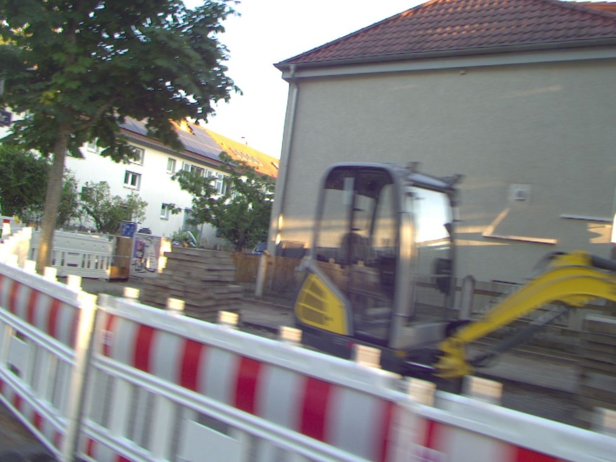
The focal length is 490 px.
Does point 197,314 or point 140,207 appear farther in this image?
point 140,207

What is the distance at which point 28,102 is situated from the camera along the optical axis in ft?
26.5

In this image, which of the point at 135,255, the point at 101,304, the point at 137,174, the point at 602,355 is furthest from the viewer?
the point at 137,174

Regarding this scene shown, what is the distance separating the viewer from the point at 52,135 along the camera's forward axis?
7477 millimetres

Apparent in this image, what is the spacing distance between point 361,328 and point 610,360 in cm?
226

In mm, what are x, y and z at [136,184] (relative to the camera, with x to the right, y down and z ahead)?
(-9545, -2455, 27771)

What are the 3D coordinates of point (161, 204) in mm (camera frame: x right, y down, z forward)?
(-8552, -1501, 29104)

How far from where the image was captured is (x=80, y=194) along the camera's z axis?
24624 millimetres

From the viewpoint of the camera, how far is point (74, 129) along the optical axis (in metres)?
7.81

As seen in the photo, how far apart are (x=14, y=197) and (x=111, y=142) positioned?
11181 millimetres

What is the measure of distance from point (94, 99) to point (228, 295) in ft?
13.8

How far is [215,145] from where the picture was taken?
1374 inches

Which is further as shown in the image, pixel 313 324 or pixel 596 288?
pixel 313 324

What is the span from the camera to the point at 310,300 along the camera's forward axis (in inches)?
199

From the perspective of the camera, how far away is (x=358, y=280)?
15.3 ft

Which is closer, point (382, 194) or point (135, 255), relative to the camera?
point (382, 194)

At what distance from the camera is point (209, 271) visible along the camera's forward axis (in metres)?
6.99

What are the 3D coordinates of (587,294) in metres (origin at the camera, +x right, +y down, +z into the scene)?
(2.27, 0.50, 3.93)

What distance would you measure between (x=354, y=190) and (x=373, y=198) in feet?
3.06

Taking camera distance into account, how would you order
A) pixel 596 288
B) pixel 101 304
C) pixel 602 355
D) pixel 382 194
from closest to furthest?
pixel 596 288 → pixel 602 355 → pixel 382 194 → pixel 101 304

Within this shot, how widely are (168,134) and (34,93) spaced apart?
212cm

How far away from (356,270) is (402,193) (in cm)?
88

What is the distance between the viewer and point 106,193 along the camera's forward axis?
25.9 m
